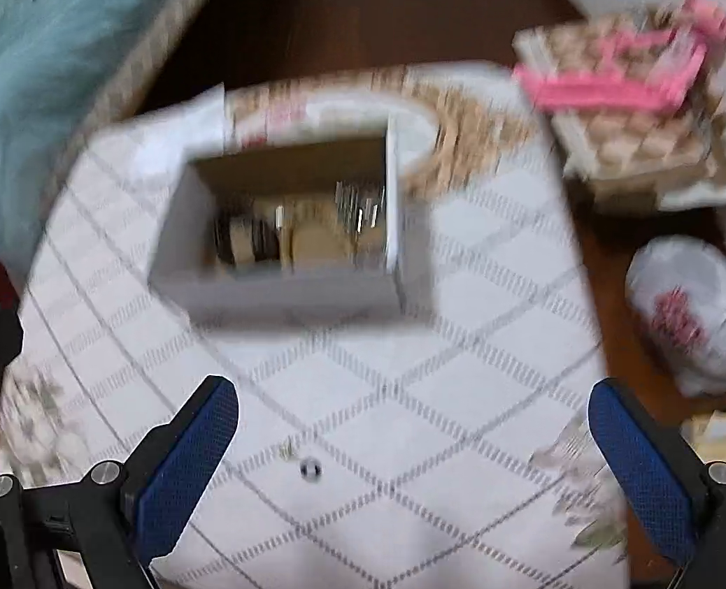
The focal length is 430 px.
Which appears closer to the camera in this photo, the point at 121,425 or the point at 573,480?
the point at 573,480

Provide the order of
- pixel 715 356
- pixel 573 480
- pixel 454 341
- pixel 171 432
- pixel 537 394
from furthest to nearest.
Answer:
1. pixel 715 356
2. pixel 454 341
3. pixel 537 394
4. pixel 573 480
5. pixel 171 432

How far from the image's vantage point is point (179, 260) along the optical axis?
0.325 metres

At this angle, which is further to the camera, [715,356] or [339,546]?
[715,356]

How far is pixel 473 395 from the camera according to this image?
27.9 cm

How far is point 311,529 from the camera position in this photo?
0.845 ft

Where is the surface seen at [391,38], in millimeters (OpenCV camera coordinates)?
(74, -823, 1214)

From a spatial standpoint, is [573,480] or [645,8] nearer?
[573,480]

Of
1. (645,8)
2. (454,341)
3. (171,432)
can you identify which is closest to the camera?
(171,432)

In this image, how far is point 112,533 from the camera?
5.5 cm

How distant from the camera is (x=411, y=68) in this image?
1.125 metres

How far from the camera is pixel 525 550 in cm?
22.6

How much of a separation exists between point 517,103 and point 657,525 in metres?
0.417

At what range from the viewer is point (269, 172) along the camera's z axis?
1.150 feet

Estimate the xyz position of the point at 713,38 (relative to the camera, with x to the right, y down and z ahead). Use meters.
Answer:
(0.626, -0.457, 0.480)

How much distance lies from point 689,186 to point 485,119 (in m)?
0.484

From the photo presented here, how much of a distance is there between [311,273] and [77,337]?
0.274 meters

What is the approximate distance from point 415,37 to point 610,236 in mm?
893

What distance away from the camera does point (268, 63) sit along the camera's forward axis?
1252mm

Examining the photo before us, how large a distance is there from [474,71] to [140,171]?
1.290 ft

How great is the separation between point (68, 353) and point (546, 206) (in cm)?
46.4

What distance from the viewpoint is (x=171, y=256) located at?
31.2 cm

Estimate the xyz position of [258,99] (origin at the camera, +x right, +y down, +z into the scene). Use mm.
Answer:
(-127, -223, 457)
